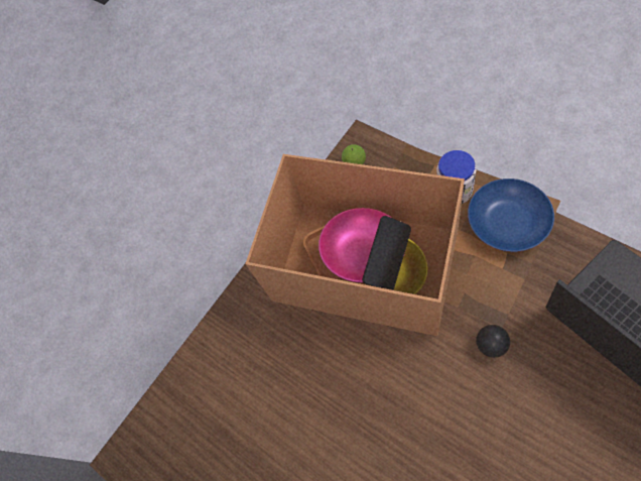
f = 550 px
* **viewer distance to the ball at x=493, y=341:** 1.1 m
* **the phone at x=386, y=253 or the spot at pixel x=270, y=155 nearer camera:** The phone at x=386, y=253
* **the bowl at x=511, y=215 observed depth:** 1.3 m
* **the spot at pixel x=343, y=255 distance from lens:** 1.2 m
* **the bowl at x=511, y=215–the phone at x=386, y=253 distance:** 0.3 m
